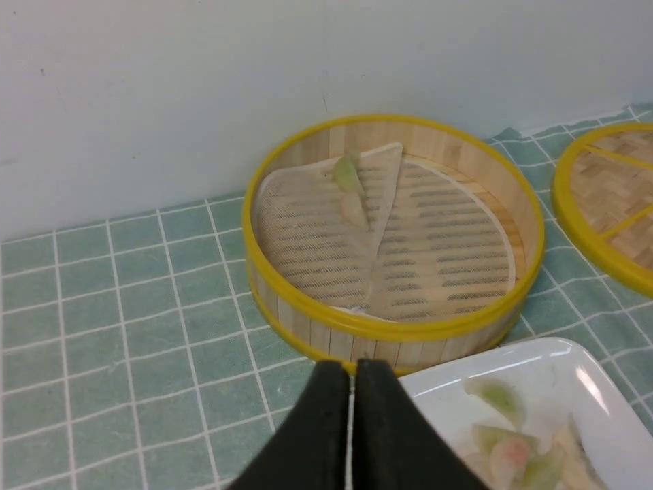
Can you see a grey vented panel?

No.

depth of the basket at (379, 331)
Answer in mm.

Around 440mm.

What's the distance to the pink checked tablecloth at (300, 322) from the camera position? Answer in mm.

Not found.

